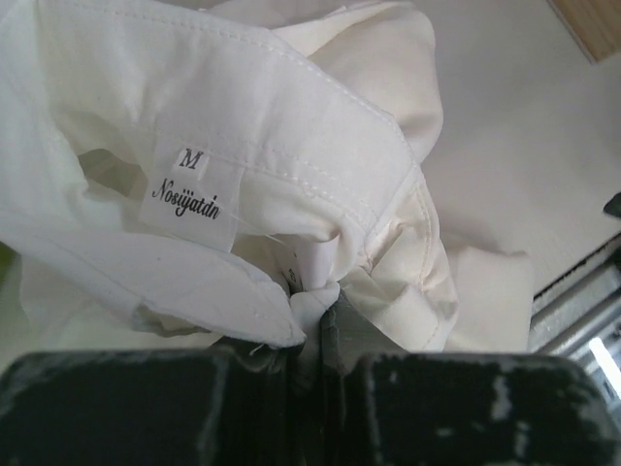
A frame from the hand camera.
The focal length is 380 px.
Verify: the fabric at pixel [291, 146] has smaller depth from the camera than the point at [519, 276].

Yep.

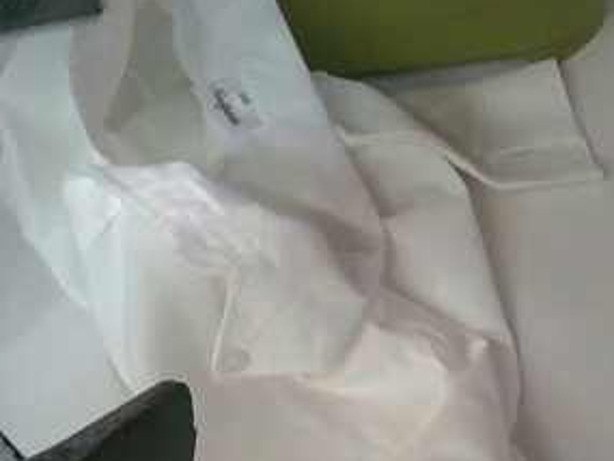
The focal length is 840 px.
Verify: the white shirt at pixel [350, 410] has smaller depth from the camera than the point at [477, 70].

Yep.

